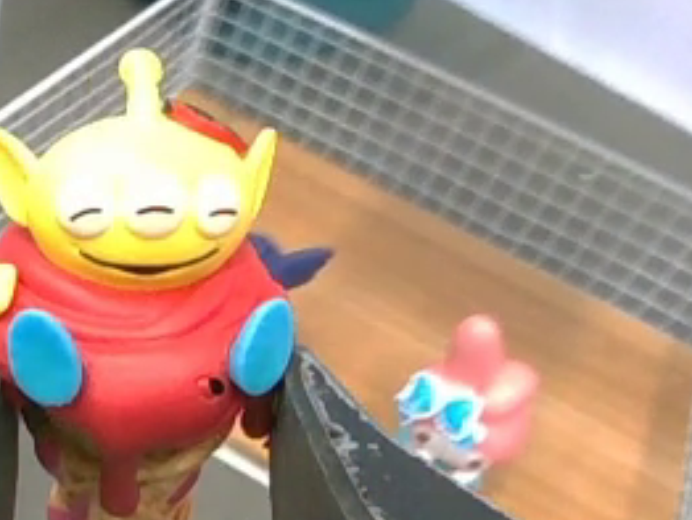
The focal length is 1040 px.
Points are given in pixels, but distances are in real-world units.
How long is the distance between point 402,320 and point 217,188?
352 millimetres

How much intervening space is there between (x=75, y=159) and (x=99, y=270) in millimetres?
13

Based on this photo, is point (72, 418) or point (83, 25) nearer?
point (72, 418)

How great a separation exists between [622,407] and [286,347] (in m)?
0.37

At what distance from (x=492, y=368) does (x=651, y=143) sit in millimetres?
369

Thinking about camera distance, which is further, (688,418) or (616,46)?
(616,46)

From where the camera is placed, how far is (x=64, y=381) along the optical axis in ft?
0.38

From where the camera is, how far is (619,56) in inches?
29.19

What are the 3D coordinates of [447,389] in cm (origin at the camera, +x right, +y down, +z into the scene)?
(3.4, 4.5, 37.1)

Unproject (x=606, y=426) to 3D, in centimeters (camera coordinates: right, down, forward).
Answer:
(10.9, 7.0, 46.5)

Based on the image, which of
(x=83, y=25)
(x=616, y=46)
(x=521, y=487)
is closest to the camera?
(x=521, y=487)

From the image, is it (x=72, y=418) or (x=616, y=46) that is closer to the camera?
(x=72, y=418)

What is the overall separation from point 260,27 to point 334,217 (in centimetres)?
12.7

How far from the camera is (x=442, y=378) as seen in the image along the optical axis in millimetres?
374

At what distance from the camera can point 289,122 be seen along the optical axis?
548 mm

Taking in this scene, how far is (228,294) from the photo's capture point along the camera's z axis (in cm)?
12.6

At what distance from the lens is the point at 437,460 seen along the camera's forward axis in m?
0.39

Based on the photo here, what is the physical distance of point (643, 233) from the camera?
0.56 meters

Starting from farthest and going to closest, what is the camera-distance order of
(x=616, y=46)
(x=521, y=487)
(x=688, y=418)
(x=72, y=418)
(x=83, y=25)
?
(x=616, y=46)
(x=83, y=25)
(x=688, y=418)
(x=521, y=487)
(x=72, y=418)

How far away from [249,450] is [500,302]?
0.16m

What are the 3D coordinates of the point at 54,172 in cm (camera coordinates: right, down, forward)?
(-3.4, -1.0, 11.9)

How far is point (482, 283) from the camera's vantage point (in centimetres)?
50.8

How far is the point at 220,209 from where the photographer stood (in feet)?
0.40
